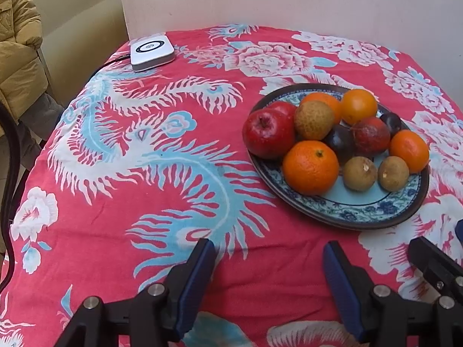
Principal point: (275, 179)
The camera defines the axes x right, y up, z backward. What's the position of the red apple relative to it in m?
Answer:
0.001, 0.030, -0.129
